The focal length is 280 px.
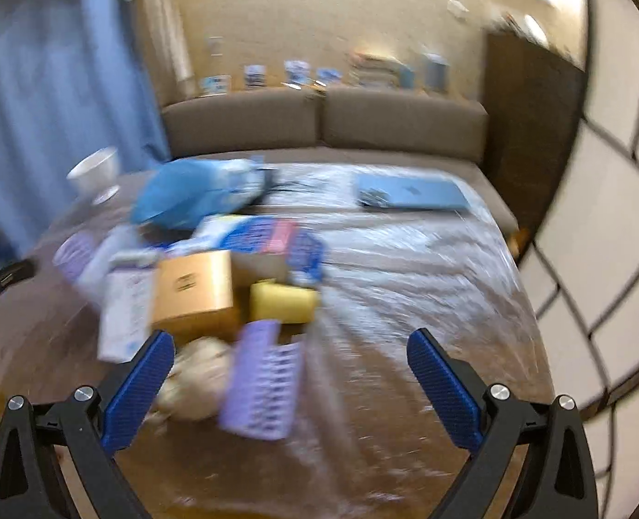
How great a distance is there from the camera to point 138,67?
1.03 meters

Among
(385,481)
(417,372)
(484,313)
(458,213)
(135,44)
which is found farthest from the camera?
(135,44)

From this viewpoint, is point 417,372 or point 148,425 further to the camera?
point 148,425

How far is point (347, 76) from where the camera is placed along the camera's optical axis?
139.0 centimetres

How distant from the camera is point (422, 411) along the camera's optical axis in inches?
6.34

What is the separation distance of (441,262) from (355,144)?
1283 mm

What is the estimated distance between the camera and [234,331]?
7.58 inches

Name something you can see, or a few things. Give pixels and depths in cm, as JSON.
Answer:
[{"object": "lavender tray", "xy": [261, 383], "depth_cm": 17.8}]

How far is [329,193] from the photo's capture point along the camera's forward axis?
1.118 ft

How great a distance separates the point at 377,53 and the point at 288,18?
542 mm

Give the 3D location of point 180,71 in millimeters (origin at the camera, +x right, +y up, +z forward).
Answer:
(-761, 1076, 1215)

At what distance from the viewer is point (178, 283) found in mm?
184

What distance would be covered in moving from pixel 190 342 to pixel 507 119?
162.9 cm

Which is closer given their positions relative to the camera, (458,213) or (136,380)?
(136,380)

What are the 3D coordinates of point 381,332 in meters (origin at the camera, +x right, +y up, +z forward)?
(0.047, -0.054, 0.206)

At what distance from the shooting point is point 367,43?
125.0 centimetres

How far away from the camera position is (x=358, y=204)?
12.63 inches

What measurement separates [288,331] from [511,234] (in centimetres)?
126.7
